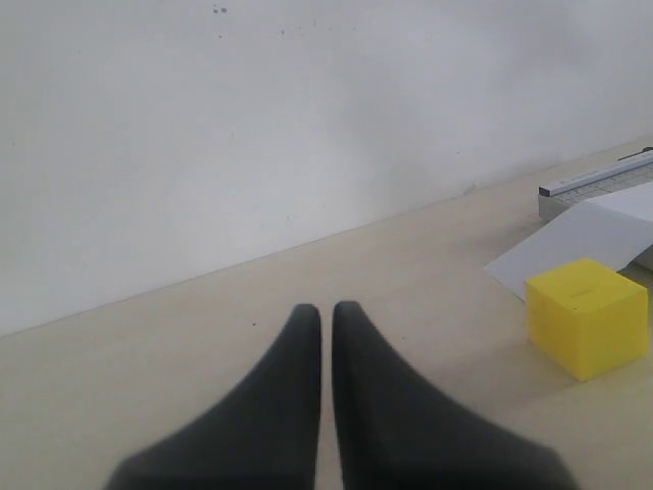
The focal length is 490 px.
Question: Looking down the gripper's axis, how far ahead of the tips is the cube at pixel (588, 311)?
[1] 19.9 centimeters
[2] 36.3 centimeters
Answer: 1

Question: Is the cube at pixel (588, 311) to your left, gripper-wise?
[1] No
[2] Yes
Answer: 1

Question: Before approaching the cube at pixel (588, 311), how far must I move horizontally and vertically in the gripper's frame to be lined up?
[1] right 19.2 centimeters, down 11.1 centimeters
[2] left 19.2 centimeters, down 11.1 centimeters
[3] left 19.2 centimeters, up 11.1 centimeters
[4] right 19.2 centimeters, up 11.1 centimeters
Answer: 1

